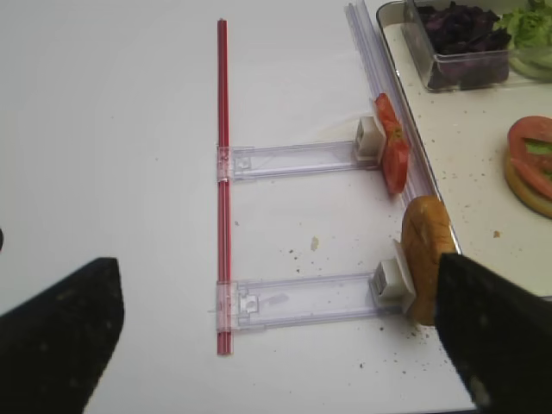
gripper approach offset of the tomato slice seen at (395, 153):
9 inches
the tomato slice seen at (395, 153) side-to-side offset from the fingertips:
right by 4 inches
